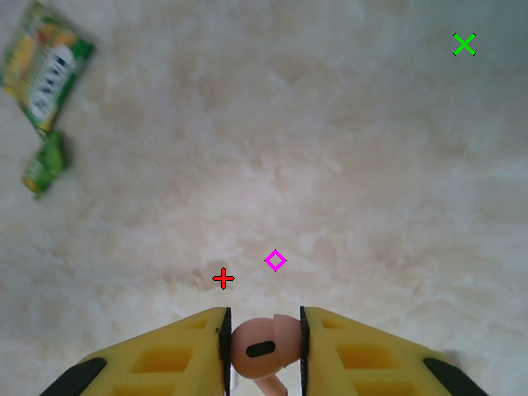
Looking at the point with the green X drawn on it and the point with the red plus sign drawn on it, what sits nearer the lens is the point with the green X drawn on it.
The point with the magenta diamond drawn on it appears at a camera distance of 26.9 centimetres.
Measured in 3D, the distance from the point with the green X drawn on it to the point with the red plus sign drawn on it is 26.0 centimetres.
